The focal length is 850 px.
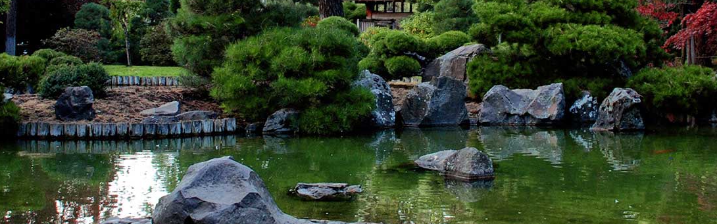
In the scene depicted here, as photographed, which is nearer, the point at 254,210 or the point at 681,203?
the point at 254,210

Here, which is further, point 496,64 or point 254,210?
point 496,64

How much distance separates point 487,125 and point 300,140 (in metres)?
3.47

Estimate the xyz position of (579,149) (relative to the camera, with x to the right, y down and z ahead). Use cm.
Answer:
(267, 46, 1025)

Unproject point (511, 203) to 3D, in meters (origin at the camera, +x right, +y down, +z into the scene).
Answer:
(1.22, 0.73, 6.78)

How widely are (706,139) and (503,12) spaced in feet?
14.3

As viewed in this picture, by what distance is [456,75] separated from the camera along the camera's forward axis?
53.9 feet

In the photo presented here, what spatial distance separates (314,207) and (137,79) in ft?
30.1

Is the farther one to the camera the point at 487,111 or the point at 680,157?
the point at 487,111

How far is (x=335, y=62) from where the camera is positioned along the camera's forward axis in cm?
1233

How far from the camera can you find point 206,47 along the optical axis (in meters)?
13.7

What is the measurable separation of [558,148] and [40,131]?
6850 mm

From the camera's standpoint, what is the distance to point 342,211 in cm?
657

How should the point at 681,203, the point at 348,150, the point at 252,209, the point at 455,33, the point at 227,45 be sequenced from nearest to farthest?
the point at 252,209 → the point at 681,203 → the point at 348,150 → the point at 227,45 → the point at 455,33

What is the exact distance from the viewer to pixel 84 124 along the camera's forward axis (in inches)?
464

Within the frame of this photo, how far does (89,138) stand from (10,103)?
3.71 ft

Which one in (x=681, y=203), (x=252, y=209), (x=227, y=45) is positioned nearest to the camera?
(x=252, y=209)

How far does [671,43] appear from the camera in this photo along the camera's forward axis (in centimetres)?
1605

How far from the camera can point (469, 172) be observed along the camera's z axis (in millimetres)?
8002

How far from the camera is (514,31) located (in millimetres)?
14081

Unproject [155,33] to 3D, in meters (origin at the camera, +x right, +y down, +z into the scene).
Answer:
(-4.97, -1.93, 21.24)

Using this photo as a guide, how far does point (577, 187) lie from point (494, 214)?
1.47 meters

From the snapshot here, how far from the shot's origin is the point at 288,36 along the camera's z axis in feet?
41.3
